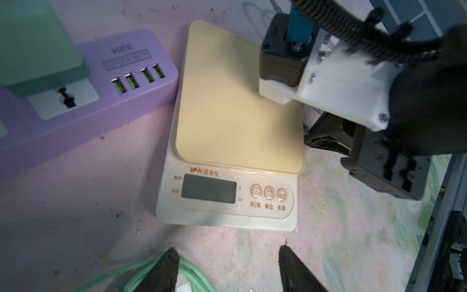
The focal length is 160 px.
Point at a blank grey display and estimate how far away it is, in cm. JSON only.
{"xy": [208, 188], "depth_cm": 13.5}
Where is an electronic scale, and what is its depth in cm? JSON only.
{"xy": [235, 101], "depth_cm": 15.7}
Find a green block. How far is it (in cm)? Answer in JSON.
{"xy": [37, 50], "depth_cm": 8.6}
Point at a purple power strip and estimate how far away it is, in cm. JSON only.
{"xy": [101, 101], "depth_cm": 11.4}
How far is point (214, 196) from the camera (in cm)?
13.6
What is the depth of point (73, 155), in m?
0.123
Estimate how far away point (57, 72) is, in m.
0.100
